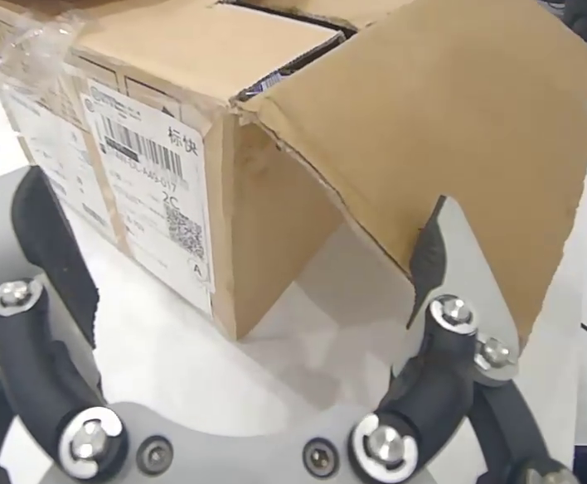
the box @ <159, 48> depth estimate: 14.8 cm.
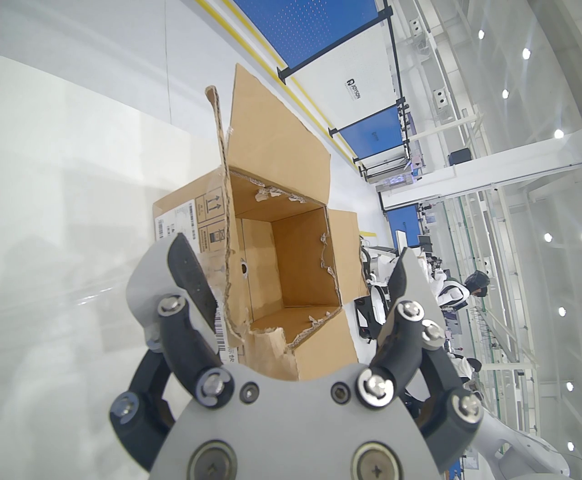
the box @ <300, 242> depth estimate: 52.2 cm.
